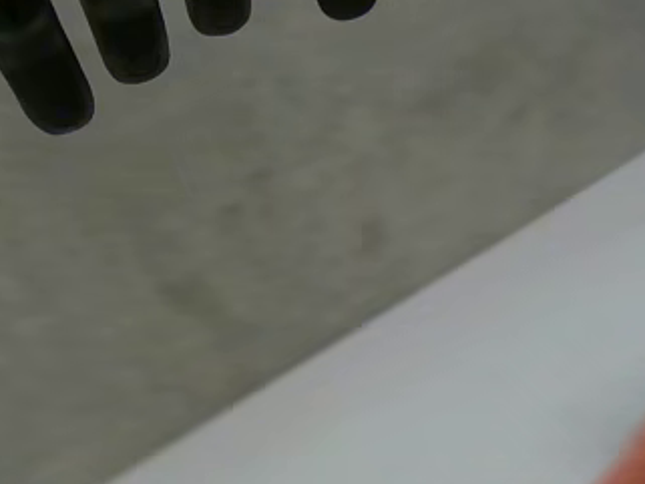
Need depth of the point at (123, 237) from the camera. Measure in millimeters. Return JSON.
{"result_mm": 660}
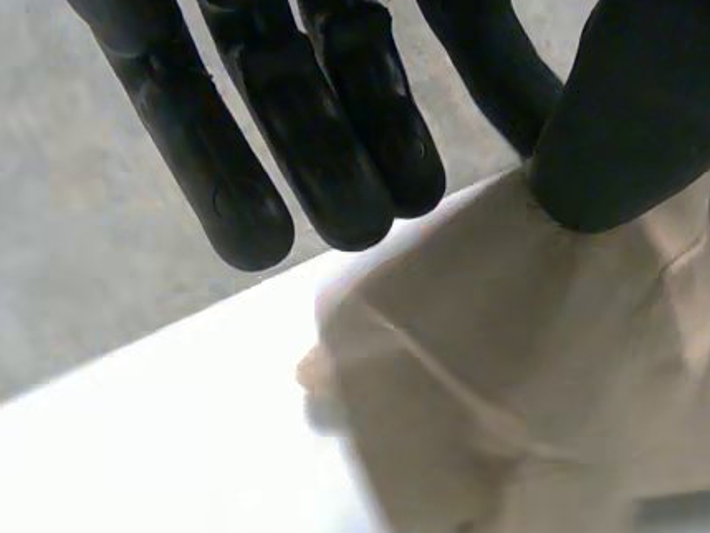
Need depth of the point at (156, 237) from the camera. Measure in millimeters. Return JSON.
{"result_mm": 637}
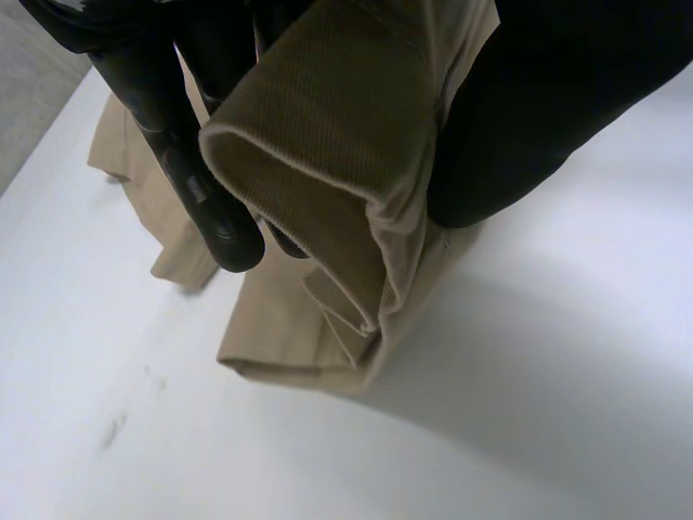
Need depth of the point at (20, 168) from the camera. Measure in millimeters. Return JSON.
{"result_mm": 662}
